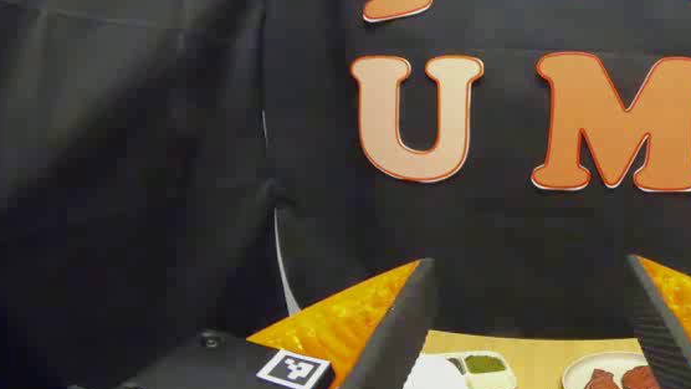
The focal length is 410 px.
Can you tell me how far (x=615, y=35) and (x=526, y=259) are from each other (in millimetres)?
575

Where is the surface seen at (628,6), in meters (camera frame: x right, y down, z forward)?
(0.544, -0.423, 0.558)

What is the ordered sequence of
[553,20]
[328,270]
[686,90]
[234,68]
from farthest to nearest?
[328,270] → [234,68] → [553,20] → [686,90]

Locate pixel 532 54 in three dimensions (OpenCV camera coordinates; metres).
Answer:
(0.368, -0.321, 0.688)

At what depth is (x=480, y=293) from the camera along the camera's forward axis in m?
0.857

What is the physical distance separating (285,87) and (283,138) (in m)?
0.152

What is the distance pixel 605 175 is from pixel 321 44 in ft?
2.560

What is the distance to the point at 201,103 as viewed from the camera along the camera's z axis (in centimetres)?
90.3

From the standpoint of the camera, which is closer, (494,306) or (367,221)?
(494,306)

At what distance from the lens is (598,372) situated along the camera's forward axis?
553 mm

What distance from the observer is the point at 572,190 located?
27.42 inches

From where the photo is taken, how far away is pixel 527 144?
28.65 inches

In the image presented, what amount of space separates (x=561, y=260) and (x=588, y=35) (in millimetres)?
546

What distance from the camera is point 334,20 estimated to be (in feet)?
3.117

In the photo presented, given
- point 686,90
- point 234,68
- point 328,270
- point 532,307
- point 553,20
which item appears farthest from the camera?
point 328,270

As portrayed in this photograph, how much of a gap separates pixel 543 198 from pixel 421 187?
268mm

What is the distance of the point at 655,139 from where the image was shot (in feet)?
1.904

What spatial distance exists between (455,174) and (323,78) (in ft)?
1.455

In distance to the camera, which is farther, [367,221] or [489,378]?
[367,221]

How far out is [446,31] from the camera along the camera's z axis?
786 millimetres

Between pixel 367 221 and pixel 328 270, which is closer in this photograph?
pixel 367 221

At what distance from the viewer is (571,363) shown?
2.066 ft

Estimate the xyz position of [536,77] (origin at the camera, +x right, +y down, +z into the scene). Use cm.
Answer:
(37.5, -26.3, 69.2)
